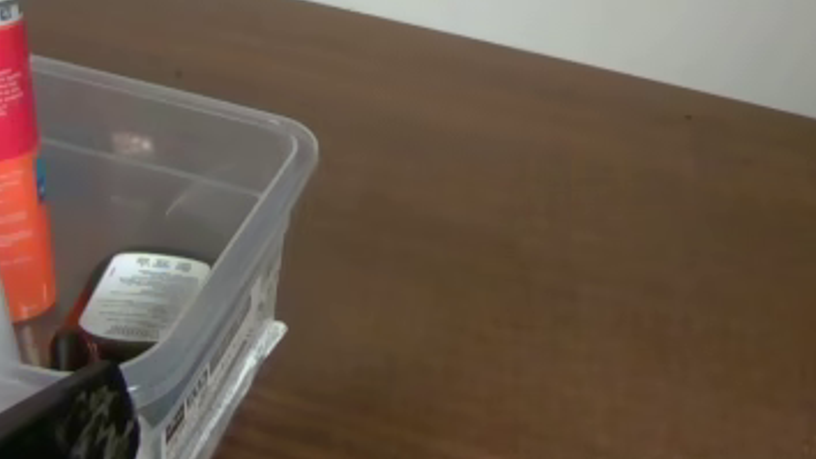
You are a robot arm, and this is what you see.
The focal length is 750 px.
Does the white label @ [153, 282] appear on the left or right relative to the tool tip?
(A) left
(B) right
(A)
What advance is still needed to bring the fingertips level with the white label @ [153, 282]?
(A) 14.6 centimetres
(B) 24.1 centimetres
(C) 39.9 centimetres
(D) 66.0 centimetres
(A)
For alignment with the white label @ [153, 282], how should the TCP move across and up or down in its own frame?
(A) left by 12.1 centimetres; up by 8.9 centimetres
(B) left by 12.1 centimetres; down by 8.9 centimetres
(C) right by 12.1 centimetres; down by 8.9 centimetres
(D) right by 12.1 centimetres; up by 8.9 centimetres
(B)
